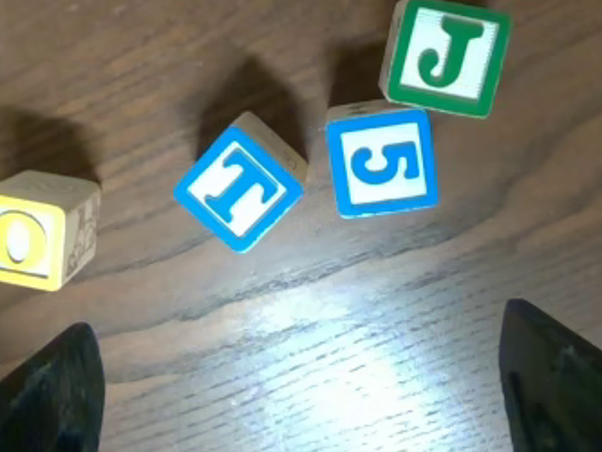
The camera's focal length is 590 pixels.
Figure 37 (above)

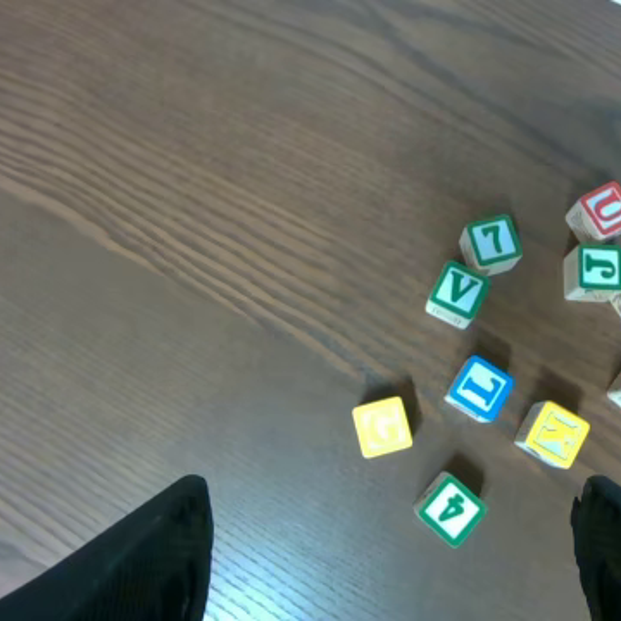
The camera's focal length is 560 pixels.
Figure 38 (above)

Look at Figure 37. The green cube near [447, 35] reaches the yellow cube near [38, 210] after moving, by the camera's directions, 12.4 cm left, 5.1 cm down and 2.3 cm forward.
